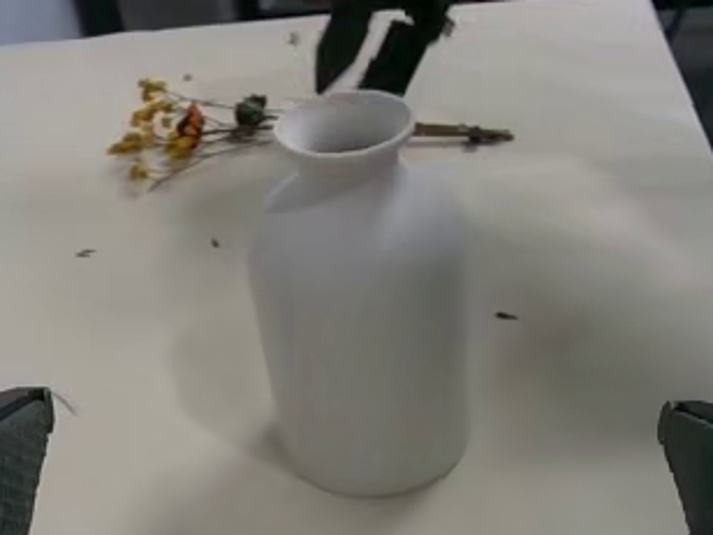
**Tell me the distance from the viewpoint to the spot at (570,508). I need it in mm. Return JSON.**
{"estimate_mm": 310}

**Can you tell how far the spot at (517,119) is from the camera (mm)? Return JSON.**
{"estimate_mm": 558}

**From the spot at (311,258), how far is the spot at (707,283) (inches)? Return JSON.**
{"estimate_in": 8.4}

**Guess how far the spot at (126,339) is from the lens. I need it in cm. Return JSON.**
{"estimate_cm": 41.3}

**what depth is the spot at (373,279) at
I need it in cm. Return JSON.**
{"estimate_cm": 27.8}

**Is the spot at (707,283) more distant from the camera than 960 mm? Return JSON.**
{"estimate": false}

